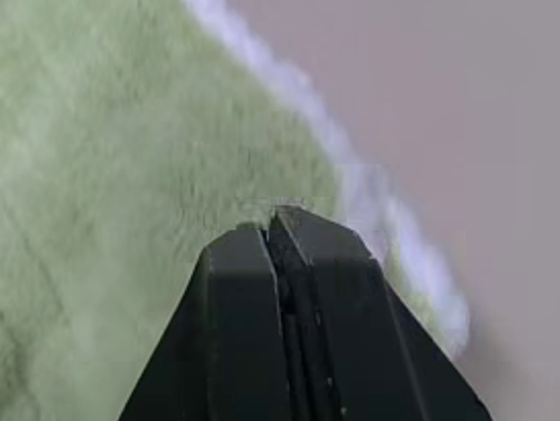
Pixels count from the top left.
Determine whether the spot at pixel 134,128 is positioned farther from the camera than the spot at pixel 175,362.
yes
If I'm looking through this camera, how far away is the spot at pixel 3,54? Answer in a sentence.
The range from the camera to the spot at pixel 3,54 is 20.5 centimetres.
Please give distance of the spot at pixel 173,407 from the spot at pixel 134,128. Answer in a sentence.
A straight line from the spot at pixel 173,407 to the spot at pixel 134,128 would be 11.3 centimetres long.
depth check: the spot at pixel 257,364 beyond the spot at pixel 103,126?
no
